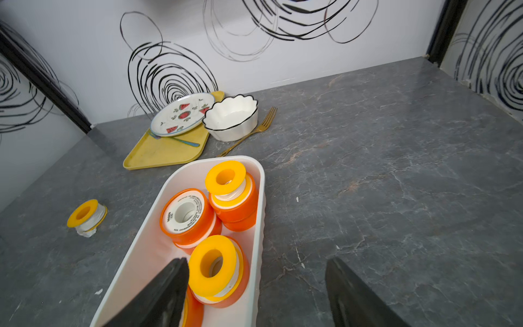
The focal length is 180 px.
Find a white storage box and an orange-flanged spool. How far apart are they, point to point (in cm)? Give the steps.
White storage box: pixel (151, 252), depth ≈ 24.6 cm
Orange-flanged spool: pixel (229, 201), depth ≈ 24.0 cm
Difference in the image plane ≈ 12.5 cm
Depth difference = 24.6 - 24.0 = 0.6 cm
Total distance = √(difference in the image plane² + depth difference²) = √(12.5² + 0.6²) = 12.5 cm
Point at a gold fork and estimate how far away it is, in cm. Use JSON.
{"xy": [269, 117], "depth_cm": 45.0}
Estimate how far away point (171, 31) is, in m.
0.53
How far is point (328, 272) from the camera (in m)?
0.09
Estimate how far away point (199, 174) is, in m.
0.31
